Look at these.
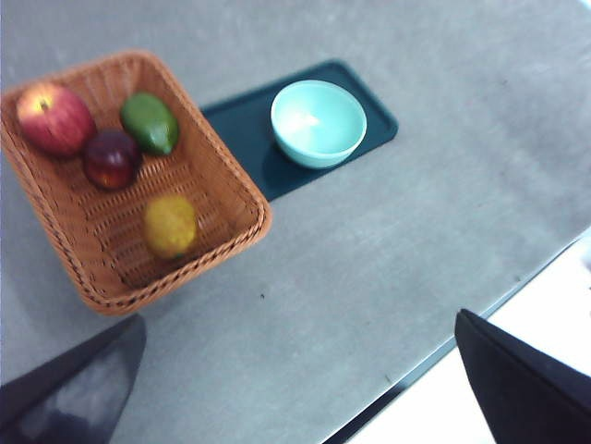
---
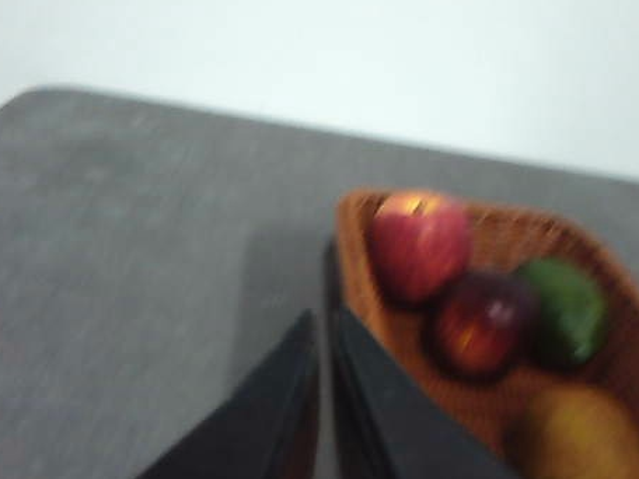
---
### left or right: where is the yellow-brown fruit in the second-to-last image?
left

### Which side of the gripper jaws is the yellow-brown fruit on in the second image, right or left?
right

